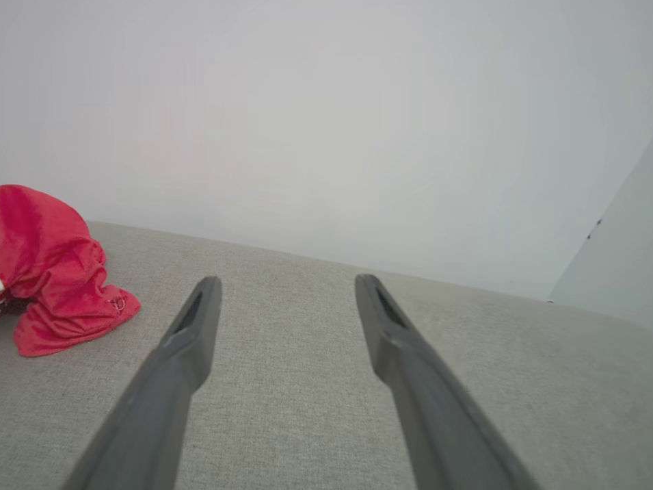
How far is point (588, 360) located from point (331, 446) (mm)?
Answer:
About 329 millimetres
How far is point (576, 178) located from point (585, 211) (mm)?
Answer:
About 87 millimetres
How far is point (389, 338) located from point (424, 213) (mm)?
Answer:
About 606 millimetres
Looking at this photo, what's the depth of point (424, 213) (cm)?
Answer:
About 65.3 centimetres
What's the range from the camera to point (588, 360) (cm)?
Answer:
About 39.6 centimetres
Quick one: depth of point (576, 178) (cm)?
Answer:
About 68.2 centimetres
